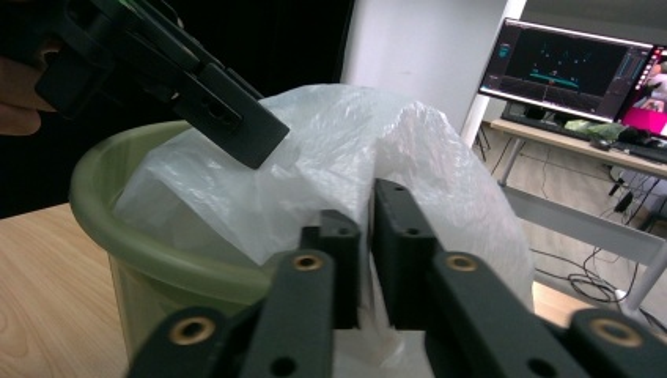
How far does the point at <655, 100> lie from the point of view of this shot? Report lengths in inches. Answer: 55.9
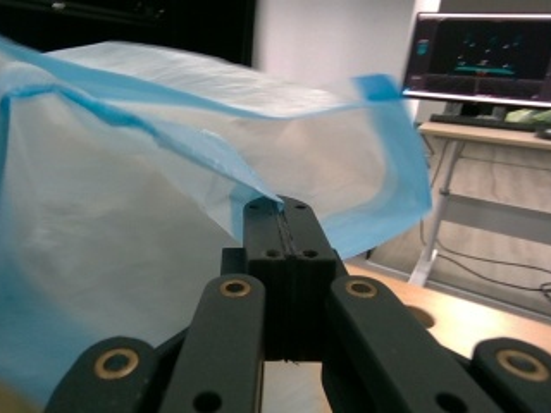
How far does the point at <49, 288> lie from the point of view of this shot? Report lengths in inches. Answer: 5.5
